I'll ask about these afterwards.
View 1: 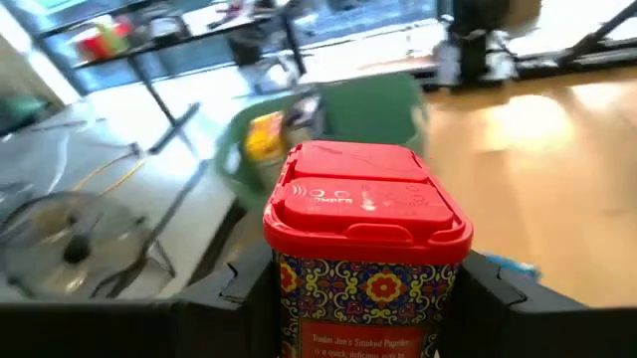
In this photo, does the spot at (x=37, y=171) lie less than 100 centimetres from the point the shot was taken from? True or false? false
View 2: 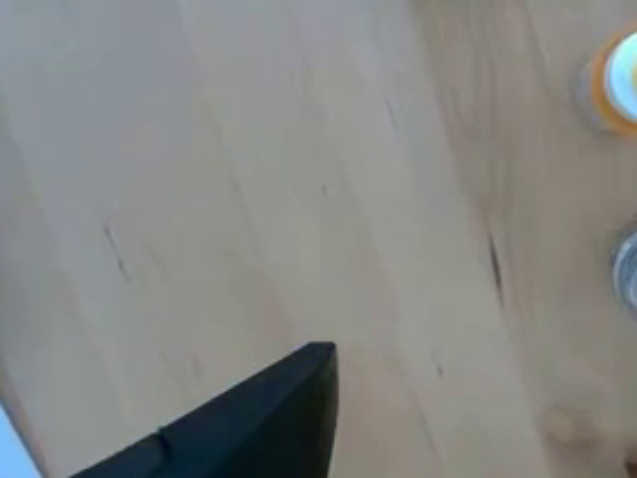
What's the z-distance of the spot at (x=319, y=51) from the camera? approximately 32 centimetres
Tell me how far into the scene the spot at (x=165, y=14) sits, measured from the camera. approximately 33 centimetres
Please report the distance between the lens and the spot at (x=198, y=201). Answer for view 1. approximately 204 centimetres
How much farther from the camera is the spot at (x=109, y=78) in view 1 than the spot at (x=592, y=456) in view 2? 373 centimetres
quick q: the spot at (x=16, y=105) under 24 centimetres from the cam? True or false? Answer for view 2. false
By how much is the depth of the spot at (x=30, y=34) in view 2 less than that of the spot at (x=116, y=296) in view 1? 125 centimetres
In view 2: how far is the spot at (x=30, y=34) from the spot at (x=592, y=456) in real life approximately 31 centimetres
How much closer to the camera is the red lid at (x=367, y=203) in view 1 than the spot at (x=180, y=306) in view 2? 28 centimetres
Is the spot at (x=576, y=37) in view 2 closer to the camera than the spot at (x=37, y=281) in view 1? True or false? true
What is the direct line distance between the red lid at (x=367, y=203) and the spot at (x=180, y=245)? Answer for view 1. approximately 191 centimetres
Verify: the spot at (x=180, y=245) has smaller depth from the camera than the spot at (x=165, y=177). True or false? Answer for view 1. true
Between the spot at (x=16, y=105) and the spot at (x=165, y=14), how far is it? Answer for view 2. approximately 8 centimetres
